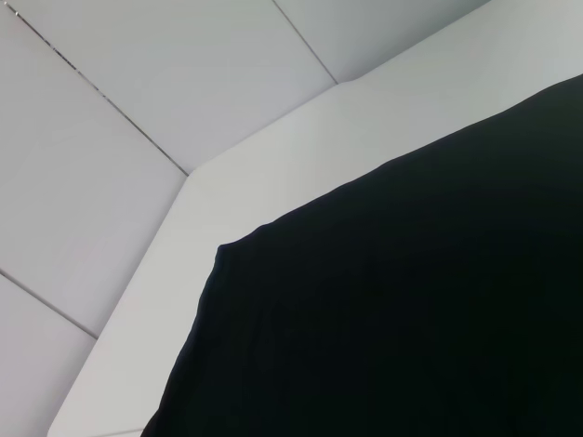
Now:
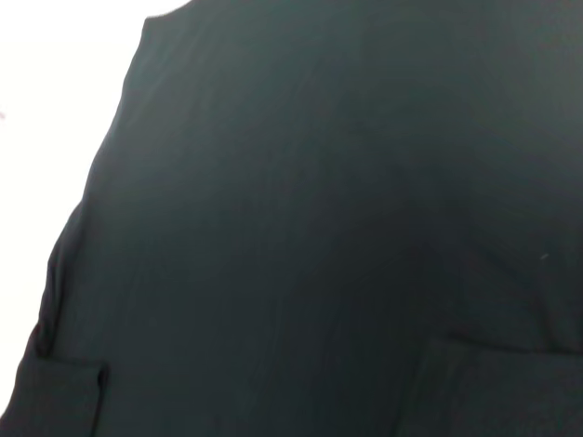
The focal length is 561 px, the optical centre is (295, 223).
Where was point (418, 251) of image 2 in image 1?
out of view
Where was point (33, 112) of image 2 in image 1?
[123, 330]
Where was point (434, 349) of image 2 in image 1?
out of view
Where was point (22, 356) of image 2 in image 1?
out of view
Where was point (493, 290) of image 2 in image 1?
out of view
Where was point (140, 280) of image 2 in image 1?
out of view
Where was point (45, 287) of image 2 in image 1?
out of view
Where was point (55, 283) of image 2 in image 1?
out of view
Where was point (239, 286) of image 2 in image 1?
out of view
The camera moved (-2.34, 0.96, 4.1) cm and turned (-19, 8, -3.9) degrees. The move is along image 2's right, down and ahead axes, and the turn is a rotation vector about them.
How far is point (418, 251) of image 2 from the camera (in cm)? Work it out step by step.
Match in image 1: out of view, so can't triangulate
Depth ≈ 34.9 cm
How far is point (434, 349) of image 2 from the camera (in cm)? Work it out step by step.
Match in image 1: out of view, so can't triangulate
Depth ≈ 31.5 cm
